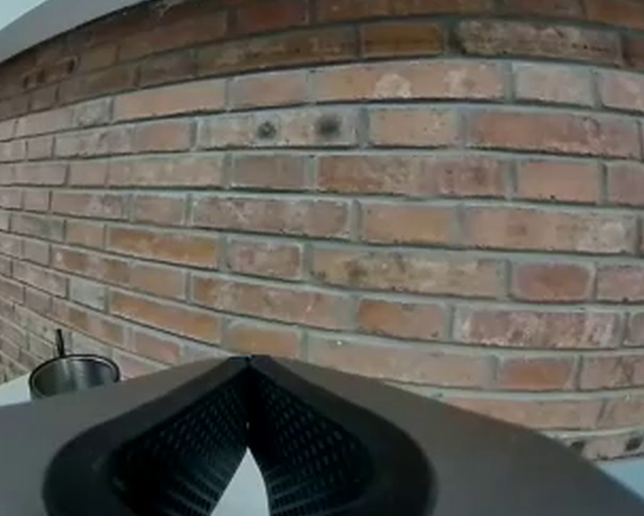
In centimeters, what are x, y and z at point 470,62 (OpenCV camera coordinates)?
(18.6, -22.2, 33.1)

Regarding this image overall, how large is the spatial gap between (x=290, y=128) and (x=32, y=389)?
0.426 meters

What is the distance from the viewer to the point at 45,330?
547mm

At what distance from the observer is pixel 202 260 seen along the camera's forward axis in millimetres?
438

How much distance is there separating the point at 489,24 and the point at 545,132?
0.145 meters

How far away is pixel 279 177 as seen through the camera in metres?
0.399

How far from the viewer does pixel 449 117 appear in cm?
34.9

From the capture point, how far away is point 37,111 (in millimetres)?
472

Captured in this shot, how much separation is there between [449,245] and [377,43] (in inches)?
10.20

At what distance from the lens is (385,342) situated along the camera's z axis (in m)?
0.407

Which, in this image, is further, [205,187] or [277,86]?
[205,187]

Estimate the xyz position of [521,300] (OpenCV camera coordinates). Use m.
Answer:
(0.237, 0.055, 0.367)

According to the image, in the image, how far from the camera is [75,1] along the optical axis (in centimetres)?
30.2

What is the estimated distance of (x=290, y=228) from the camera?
40.7 centimetres

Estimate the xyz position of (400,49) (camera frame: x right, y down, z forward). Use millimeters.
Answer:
(105, -248, 343)

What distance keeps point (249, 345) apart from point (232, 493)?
0.193 m

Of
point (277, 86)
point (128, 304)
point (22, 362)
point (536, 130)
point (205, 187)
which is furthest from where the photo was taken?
point (22, 362)

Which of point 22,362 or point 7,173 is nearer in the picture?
point 7,173

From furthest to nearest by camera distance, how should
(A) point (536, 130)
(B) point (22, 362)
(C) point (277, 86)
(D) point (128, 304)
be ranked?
(B) point (22, 362), (D) point (128, 304), (C) point (277, 86), (A) point (536, 130)

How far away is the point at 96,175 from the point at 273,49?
37.4cm

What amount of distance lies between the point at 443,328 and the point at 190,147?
41.6 centimetres

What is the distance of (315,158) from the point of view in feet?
1.268

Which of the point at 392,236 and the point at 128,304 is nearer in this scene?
the point at 392,236
